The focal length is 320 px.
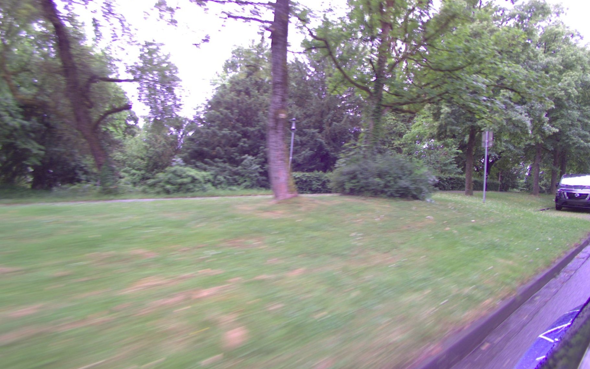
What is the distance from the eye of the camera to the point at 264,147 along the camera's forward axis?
23.0m

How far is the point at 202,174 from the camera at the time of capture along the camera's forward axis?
17.1 metres

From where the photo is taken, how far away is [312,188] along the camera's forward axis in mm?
18824

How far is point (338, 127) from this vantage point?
18982 mm

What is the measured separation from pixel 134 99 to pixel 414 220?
13.1 meters

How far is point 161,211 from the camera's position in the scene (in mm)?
6923

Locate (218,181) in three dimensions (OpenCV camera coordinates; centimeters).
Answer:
(-420, -19, 1768)

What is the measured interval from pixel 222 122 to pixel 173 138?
969cm

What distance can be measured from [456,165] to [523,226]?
21112 millimetres

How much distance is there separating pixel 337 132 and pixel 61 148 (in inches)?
712

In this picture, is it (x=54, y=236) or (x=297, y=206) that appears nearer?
(x=54, y=236)

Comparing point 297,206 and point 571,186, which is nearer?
point 297,206

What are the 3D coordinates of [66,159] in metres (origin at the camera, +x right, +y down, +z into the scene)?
(-15.30, -1.60, 21.35)

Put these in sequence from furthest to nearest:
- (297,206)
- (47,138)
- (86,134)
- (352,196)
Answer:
(47,138) > (86,134) > (352,196) > (297,206)

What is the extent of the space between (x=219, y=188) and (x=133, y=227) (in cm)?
1207

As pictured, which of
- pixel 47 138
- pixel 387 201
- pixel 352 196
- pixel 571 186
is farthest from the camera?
pixel 47 138

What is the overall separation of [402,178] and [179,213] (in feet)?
21.6

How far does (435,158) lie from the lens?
95.5ft

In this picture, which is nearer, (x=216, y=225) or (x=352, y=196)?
(x=216, y=225)

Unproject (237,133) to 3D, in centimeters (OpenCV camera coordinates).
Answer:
(-389, -335, 2171)

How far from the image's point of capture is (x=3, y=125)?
18718 millimetres

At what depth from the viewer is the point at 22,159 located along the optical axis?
20583mm

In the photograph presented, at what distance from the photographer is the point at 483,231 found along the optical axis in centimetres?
703
